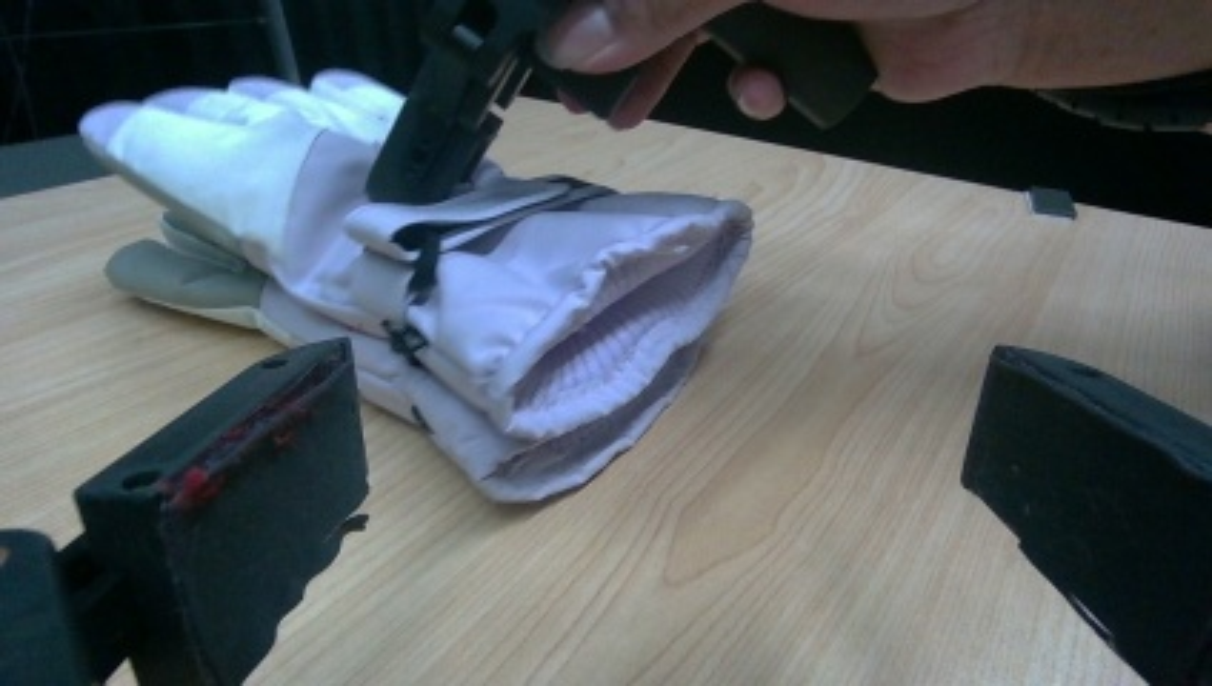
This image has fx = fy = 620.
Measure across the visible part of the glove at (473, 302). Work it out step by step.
Actual size ≈ 19.9 cm
Edge pixels: (151, 194), (687, 375)
Size in pixels = √((687 − 151)² + (375 − 194)²) = 566 px
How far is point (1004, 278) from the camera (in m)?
0.28
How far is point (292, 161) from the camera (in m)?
0.20
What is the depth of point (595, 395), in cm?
17.3
